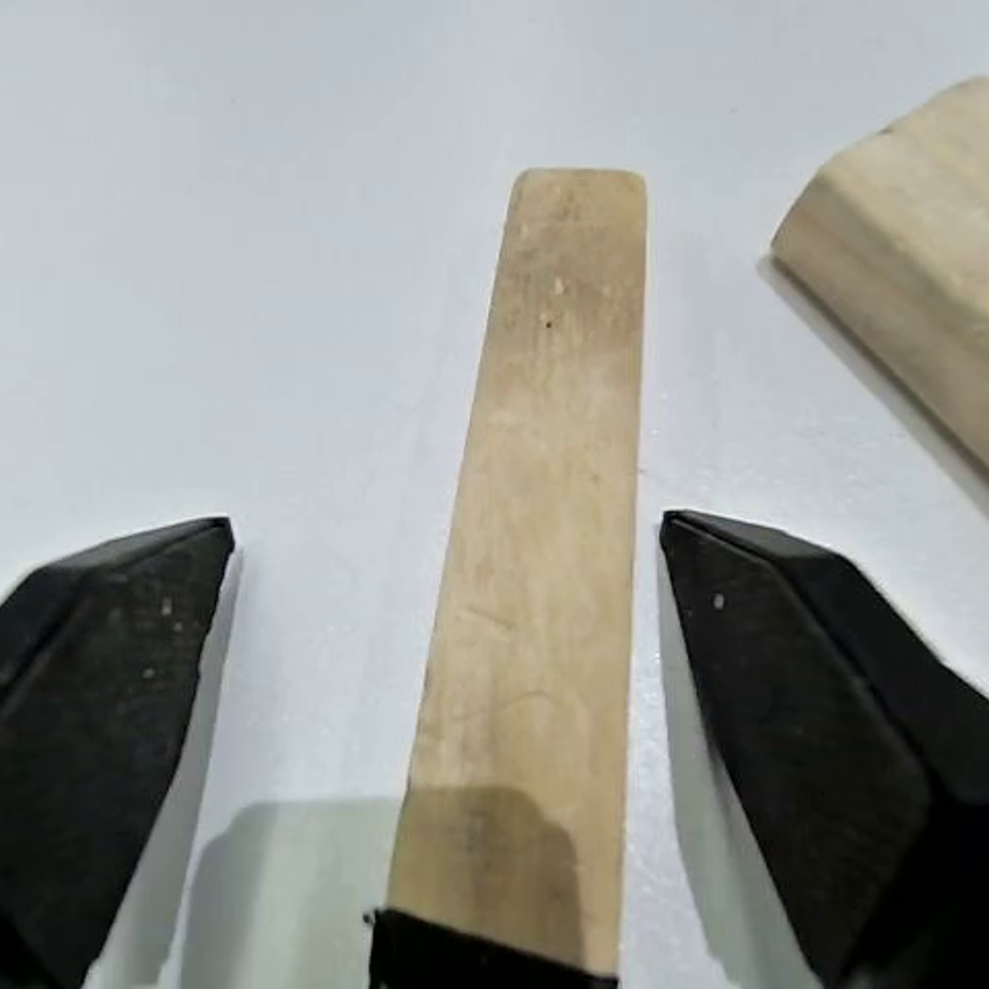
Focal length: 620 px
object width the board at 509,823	2.5 cm
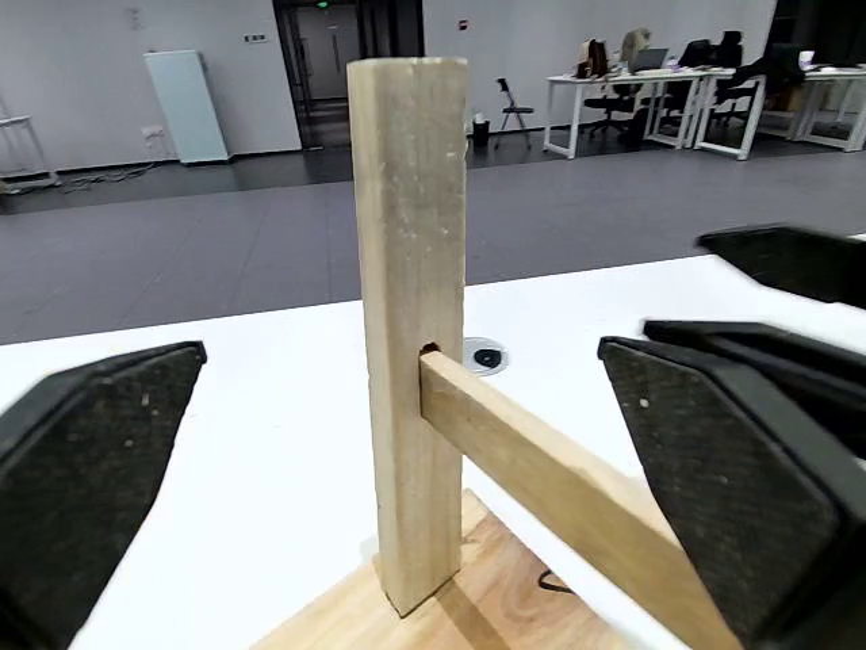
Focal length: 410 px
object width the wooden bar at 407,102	3.8 cm
